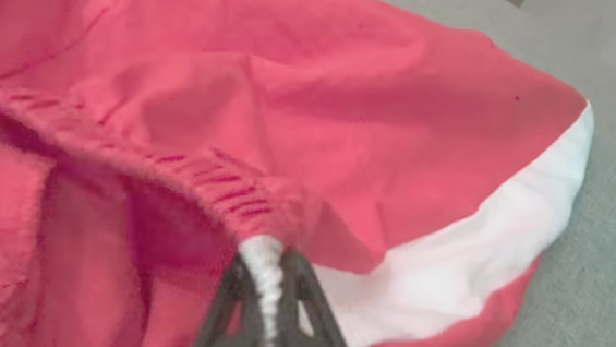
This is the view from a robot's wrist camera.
Can you tell if point (382,23) is closer to the camera than point (438,304)? (Y/N)
N
How much distance separates the camera from point (169,16), in inches?
Its depth is about 8.0 inches.
Can you tell how far point (252,52) is from the camera, in inches?
Looks like 8.1 inches.
quick q: point (384,163) under 20 inches from the cam? (Y/N)
Y
